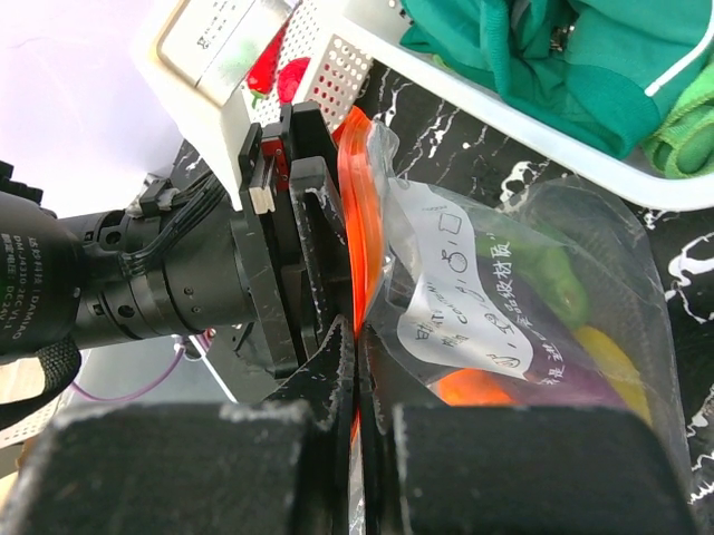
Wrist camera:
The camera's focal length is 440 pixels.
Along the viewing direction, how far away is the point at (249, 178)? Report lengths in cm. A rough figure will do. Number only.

14

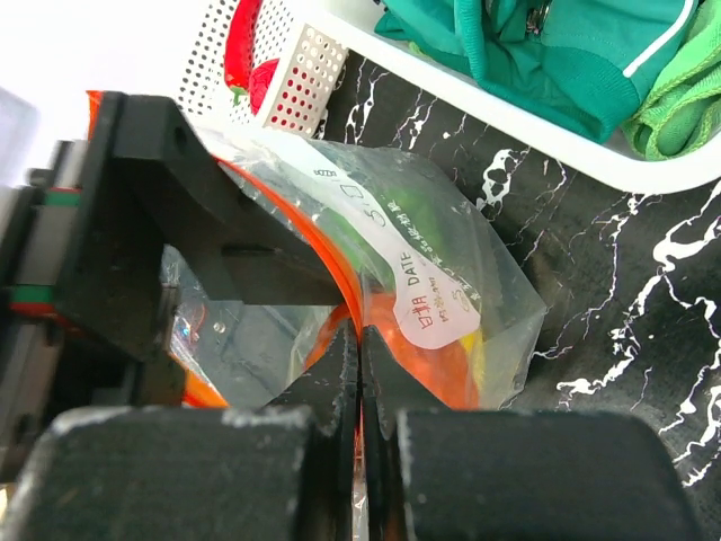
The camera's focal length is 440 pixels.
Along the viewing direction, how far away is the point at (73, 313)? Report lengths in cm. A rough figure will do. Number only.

9

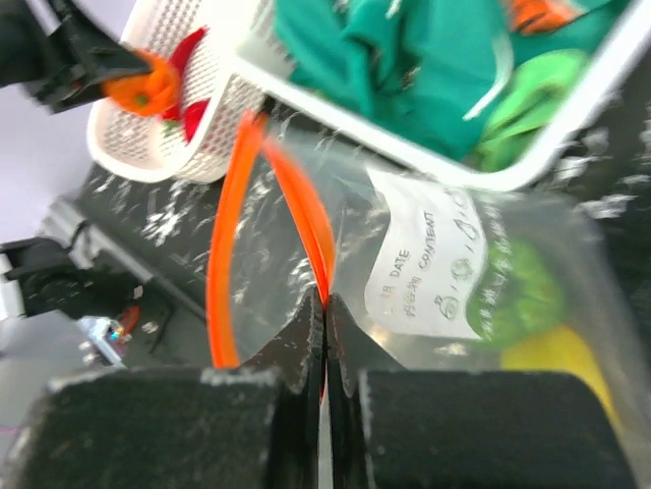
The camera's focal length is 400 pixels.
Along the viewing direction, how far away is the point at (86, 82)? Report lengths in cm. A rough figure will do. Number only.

37

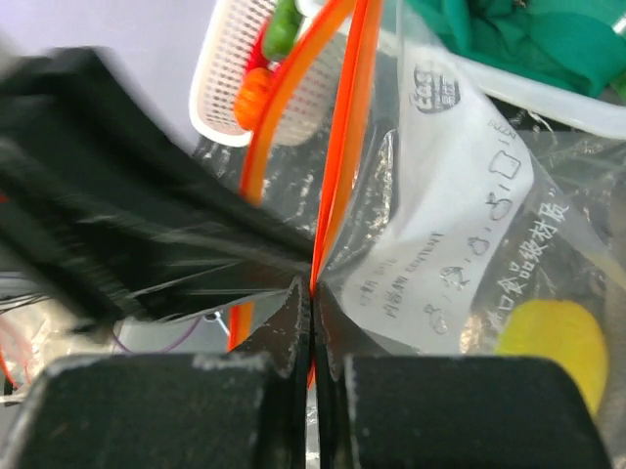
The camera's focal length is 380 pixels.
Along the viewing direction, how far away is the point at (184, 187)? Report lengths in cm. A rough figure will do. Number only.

15

